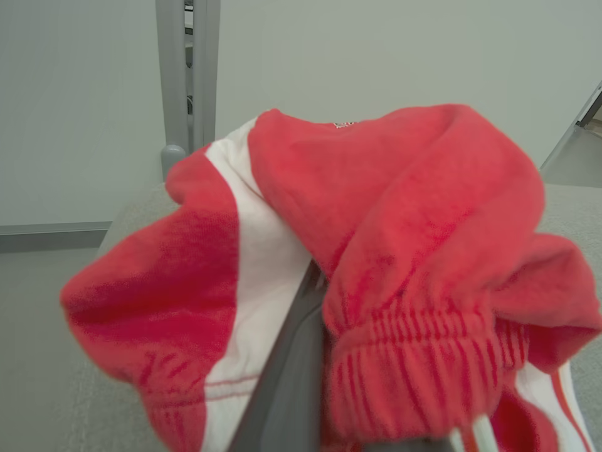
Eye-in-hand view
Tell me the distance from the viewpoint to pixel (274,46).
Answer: 45.5 cm
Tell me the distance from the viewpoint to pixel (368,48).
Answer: 48.9 cm
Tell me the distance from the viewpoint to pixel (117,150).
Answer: 49.7 cm
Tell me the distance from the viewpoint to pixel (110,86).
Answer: 43.8 cm
